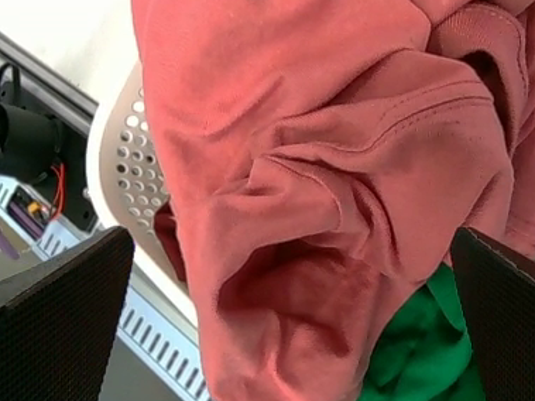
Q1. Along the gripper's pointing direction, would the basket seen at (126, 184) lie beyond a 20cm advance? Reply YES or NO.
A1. NO

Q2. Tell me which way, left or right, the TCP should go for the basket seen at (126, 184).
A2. For the basket seen at (126, 184), it's left.

